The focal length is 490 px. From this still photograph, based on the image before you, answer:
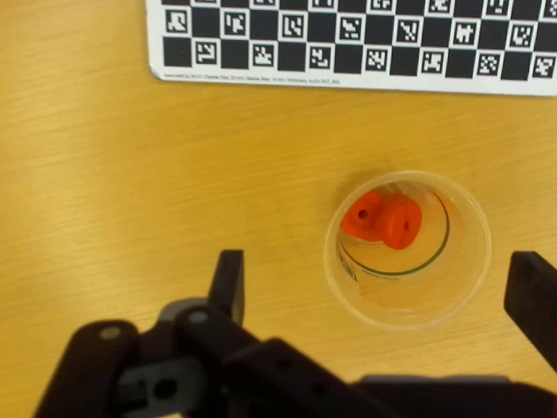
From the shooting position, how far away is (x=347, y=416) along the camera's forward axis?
77 millimetres

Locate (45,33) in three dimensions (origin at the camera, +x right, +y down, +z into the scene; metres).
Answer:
(-0.165, -0.124, 0.348)

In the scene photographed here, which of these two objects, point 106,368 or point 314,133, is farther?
point 314,133

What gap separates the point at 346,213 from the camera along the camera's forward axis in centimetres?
35.5

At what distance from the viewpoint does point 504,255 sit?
389mm

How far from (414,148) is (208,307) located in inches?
11.20

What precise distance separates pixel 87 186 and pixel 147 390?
0.296 metres

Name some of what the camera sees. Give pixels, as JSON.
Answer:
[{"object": "transparent cup", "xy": [423, 292]}]

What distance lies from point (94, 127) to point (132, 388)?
297 mm

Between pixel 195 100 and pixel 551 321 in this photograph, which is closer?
pixel 551 321

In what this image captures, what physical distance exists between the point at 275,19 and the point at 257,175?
11.2 centimetres

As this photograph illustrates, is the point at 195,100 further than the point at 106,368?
Yes

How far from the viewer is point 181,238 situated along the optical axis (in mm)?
388

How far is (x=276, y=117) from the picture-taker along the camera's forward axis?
36.2 centimetres

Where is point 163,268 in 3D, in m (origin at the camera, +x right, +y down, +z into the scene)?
(-0.092, 0.047, 0.395)

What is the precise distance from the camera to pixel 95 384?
93 millimetres

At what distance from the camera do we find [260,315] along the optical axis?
15.98 inches

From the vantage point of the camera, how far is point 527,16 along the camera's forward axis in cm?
33.4
